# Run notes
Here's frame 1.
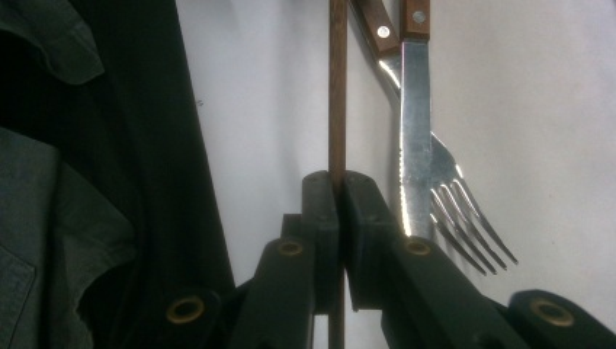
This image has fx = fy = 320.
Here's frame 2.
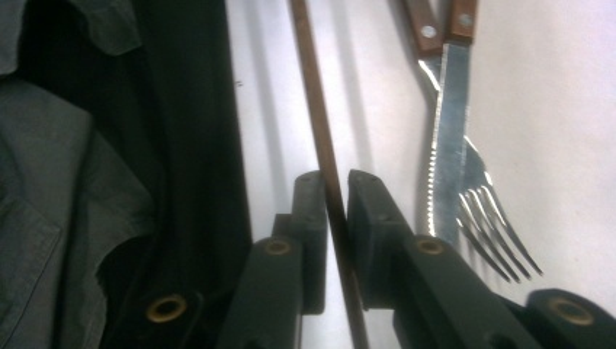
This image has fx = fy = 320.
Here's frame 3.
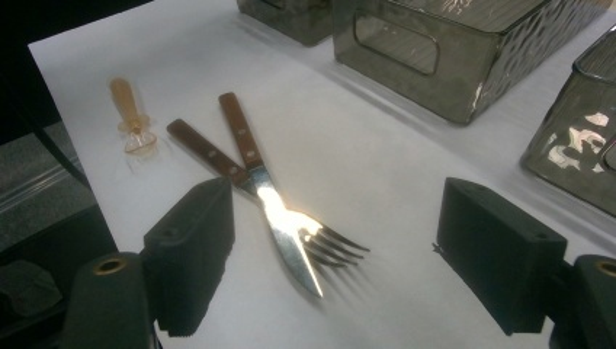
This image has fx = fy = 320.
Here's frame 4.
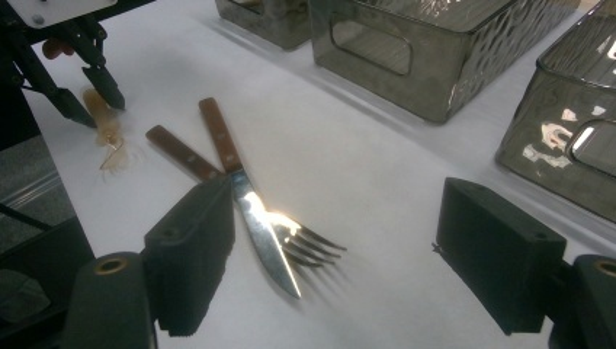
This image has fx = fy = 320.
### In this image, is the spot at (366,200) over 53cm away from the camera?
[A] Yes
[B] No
B

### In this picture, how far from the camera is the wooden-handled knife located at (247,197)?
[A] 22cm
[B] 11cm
A

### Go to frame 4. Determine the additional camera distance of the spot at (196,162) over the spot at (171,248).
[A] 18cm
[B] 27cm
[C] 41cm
A

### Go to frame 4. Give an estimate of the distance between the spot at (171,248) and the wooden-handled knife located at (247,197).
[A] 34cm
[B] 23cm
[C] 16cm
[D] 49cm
C

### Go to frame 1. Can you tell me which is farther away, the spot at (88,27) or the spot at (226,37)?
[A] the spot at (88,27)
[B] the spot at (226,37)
A

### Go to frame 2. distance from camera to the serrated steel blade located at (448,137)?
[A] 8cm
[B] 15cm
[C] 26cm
B

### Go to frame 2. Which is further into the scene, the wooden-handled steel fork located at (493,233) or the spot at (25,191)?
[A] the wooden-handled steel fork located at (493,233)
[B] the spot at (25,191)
B

